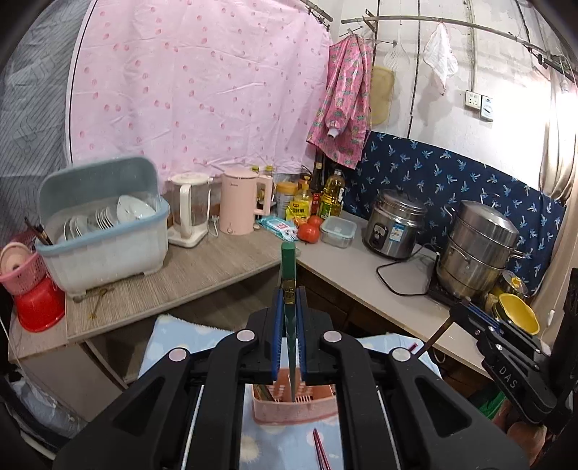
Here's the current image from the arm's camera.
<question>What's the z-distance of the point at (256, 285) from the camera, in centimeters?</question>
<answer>100.5 cm</answer>
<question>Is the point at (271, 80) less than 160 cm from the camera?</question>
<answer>Yes</answer>
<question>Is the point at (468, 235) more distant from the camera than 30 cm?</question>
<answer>Yes</answer>
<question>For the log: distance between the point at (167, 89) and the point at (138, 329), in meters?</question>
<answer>0.902 m</answer>
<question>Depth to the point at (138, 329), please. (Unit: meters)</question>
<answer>0.696 m</answer>
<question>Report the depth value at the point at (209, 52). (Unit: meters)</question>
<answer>0.555 m</answer>
